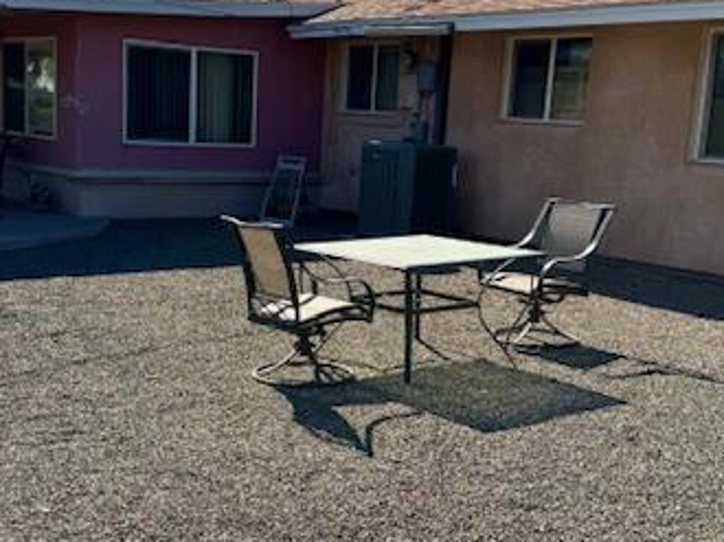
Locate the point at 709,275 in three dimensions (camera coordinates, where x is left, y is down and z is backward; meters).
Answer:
(-3.44, 0.05, -10.46)

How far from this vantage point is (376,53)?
14376 millimetres

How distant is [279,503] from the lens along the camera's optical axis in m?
4.26

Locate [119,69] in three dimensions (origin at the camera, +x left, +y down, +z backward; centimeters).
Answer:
(309, -257, -1328)

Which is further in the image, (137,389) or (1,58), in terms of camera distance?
(1,58)

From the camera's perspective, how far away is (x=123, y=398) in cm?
567

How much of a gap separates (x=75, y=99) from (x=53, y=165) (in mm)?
1127

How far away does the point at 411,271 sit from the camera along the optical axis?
621 centimetres

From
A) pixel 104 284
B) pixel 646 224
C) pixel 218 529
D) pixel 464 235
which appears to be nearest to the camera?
pixel 218 529

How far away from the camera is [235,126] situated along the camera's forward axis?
14.4 meters

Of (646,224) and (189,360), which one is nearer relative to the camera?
(189,360)

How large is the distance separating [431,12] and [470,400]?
7.72m

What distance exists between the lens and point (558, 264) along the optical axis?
7502 millimetres

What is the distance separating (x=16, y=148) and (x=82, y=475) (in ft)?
36.0

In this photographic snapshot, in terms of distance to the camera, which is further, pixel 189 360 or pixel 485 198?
pixel 485 198

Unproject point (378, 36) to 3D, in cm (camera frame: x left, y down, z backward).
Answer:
(-21, -302, -1357)

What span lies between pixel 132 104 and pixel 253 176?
1952mm

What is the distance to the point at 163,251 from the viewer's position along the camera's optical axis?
1118 centimetres

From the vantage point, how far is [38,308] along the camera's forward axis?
7.96 m

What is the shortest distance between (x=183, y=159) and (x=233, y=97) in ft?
3.81

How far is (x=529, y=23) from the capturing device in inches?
439

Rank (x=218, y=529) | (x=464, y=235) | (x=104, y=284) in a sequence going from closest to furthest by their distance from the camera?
1. (x=218, y=529)
2. (x=104, y=284)
3. (x=464, y=235)

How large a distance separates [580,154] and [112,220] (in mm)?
5878
